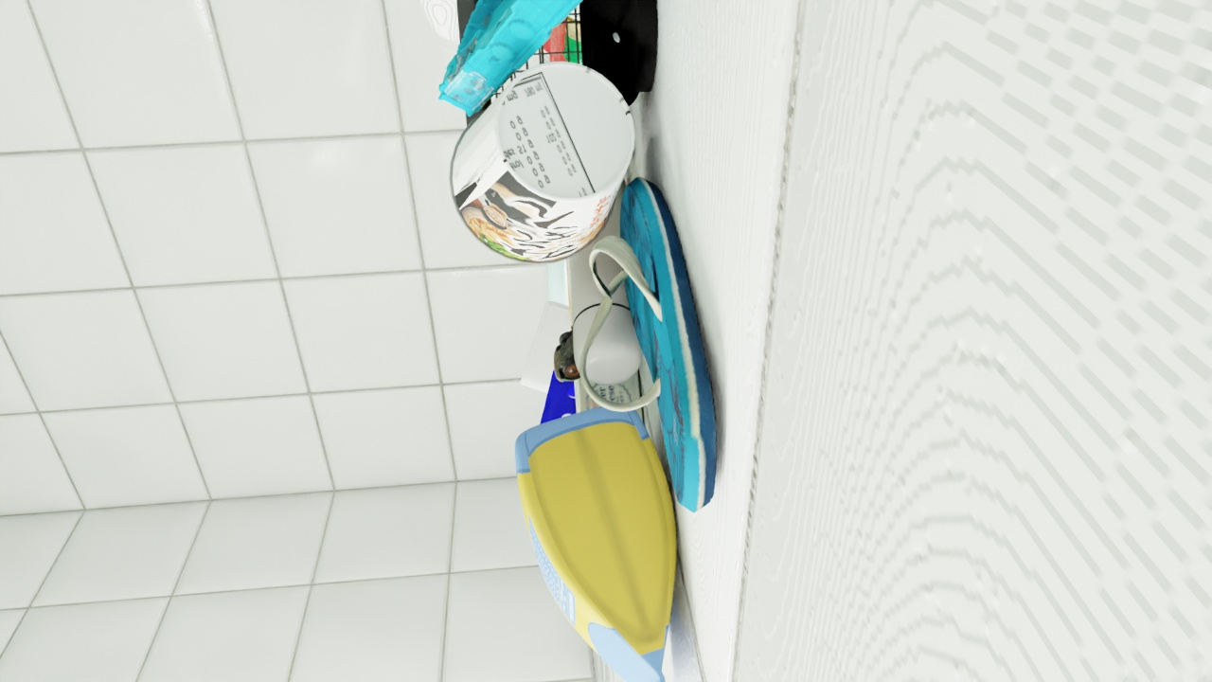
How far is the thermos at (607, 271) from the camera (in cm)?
70.5
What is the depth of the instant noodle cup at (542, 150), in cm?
57.8
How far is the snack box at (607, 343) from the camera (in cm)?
84.1
